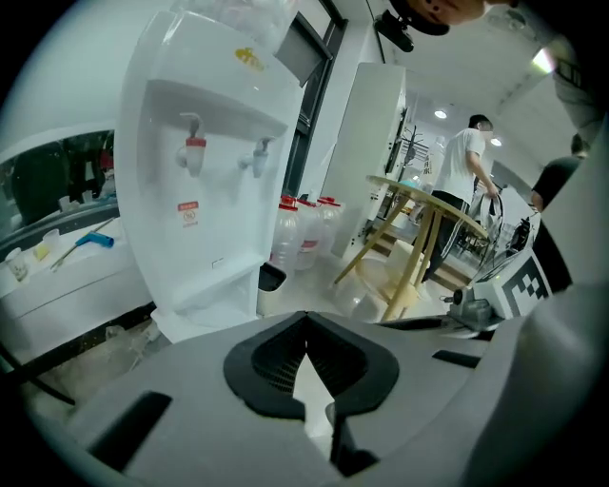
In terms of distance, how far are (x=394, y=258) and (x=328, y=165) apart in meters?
0.95

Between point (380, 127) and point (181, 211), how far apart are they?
134.6 centimetres

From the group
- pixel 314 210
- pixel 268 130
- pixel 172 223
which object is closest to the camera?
pixel 172 223

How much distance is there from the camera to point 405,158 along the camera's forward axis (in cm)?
189.2

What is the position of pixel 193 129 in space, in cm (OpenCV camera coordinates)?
(-15.6, -15.8, 14.1)

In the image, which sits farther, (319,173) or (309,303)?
(319,173)

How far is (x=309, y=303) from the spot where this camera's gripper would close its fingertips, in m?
0.75

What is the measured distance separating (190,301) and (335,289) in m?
0.88

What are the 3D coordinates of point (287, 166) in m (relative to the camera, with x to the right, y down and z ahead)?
(-0.167, -0.756, 1.341)

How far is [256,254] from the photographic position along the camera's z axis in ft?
1.25

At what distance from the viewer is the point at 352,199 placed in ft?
3.83

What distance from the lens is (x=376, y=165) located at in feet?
3.25

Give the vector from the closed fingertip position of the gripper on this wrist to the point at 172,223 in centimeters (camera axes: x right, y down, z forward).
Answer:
(-21.2, -8.3, 6.6)

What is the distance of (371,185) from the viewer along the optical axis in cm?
105.8

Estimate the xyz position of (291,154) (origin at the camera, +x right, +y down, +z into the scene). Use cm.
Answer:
(-12.6, -86.1, 128.0)

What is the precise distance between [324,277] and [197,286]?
900 mm

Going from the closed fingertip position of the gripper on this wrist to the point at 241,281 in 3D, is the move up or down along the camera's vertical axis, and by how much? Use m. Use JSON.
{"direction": "down", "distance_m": 0.082}

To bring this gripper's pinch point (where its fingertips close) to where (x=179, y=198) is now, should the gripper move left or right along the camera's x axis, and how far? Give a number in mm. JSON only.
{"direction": "left", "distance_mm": 197}

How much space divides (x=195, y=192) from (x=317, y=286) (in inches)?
34.29

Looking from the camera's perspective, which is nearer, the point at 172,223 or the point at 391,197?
the point at 172,223

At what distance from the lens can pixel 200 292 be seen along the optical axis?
236 millimetres

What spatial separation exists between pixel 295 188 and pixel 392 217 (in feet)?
3.22

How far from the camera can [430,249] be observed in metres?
0.61

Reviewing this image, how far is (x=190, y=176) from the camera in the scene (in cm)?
17.3

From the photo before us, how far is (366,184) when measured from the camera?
1069 mm

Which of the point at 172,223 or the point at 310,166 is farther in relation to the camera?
the point at 310,166

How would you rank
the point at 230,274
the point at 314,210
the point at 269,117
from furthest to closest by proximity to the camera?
the point at 314,210 > the point at 230,274 > the point at 269,117
